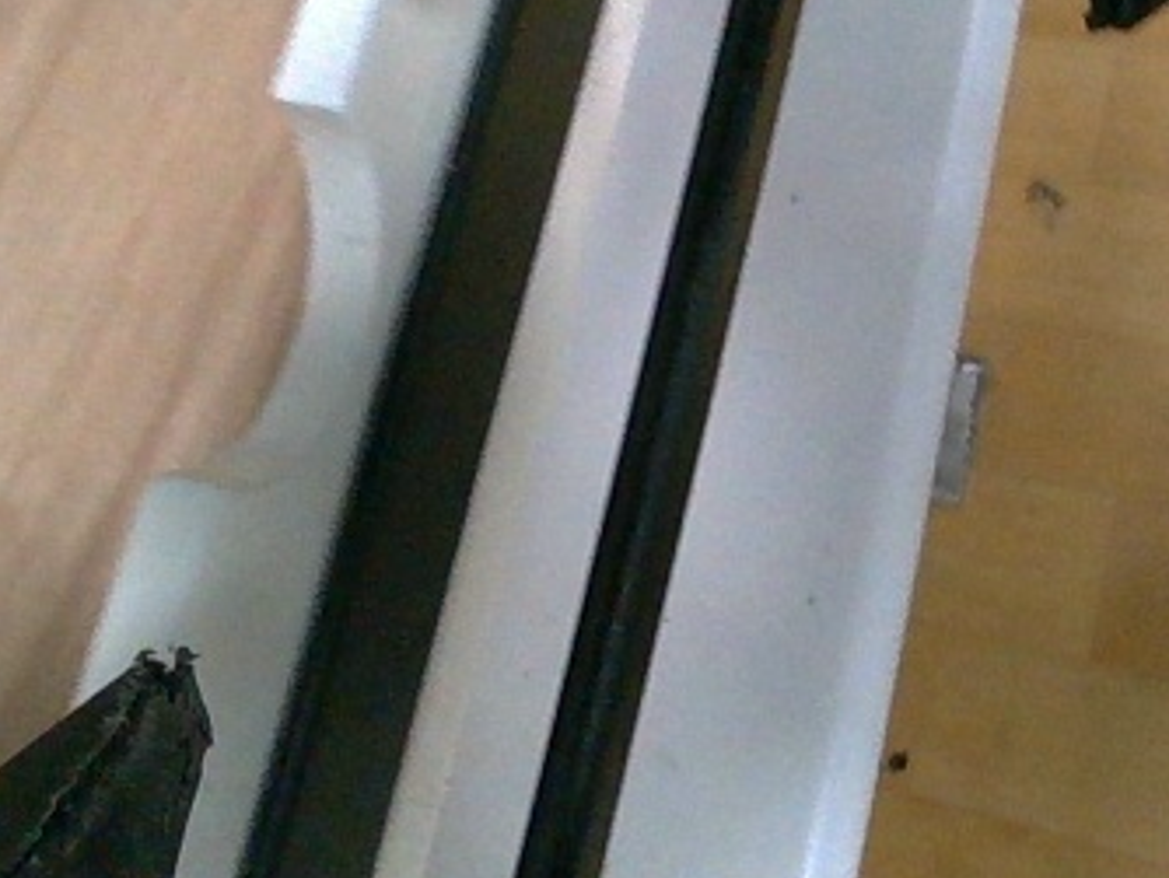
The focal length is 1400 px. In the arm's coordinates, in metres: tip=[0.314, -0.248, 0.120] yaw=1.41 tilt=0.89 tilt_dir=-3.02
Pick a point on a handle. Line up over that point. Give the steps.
Handle: at (649, 393)
Where the gripper would land: (1032, 827)
Error right in the picture ≈ -0.018 m
Error up in the picture ≈ 0.036 m
Picture right, in the arm's axes = (cos(yaw), sin(yaw)) = (cos(1.41), sin(1.41)) = (0.160, 0.987)
Picture up, in the arm's axes = (-sin(yaw), cos(yaw)) = (-0.987, 0.160)
Move = error right × picture right + error up × picture up = -0.018 × (0.160, 0.987) + 0.036 × (-0.987, 0.160) = (-0.038, -0.012) m
Target = tip + move = (0.314, -0.248) + (-0.038, -0.012) = (0.276, -0.260) m
Distance to move = √((-0.038)² + (-0.012)²) = 0.040 m
Already lined up (within 0.02 m)? 0.040 ≥ 0.02, so no
